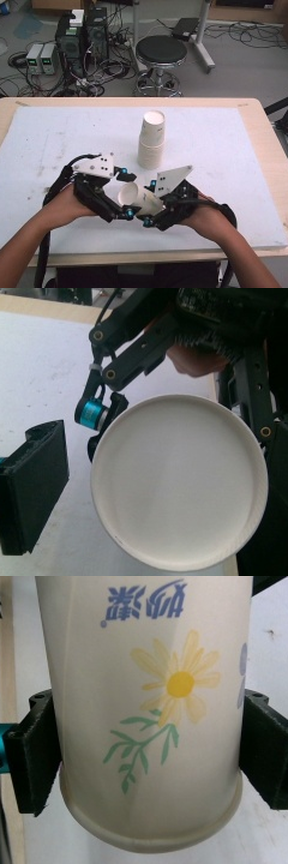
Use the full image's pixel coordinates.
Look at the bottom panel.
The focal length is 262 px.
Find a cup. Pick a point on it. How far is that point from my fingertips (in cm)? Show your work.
Where the fingertips would meet: at (145, 734), depth: about 11.2 cm
Cup: at (149, 696), depth: about 6.9 cm
Forward = object depth - fingertip depth = 6.9 - 11.2 = -4.3 cm
Right of the fingertips: about -0.2 cm
Down from the fingertips: about -1.3 cm
Straight-line distance = sqrt(forward^2 + right^2 + down^2) = sqrt((-4.3)^2 + (-0.2)^2 + (-1.3)^2) = 4.5 cm
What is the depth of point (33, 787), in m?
0.082
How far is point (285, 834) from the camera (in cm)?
18.4
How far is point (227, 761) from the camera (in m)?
0.085
